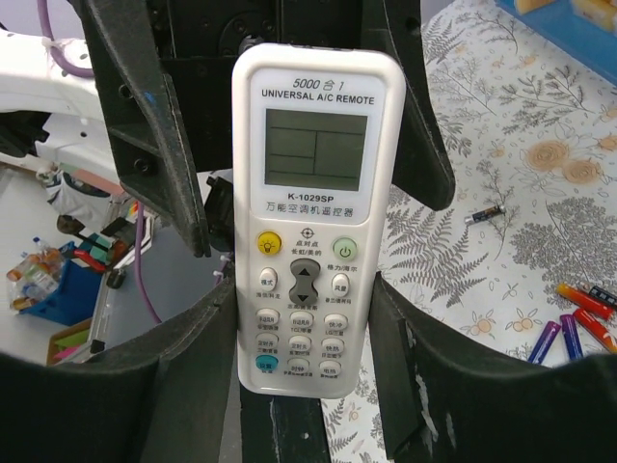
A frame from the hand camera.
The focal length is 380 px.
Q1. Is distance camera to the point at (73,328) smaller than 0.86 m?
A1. No.

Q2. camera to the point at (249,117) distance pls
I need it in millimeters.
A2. Approx. 109 mm.

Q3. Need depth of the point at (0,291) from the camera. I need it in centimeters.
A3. Approx. 199.4 cm.

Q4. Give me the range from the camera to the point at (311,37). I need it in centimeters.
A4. Approx. 16.7 cm.

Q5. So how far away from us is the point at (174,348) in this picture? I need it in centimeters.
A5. Approx. 7.9 cm.

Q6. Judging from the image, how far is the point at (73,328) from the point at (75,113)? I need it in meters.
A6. Approx. 2.156 m.

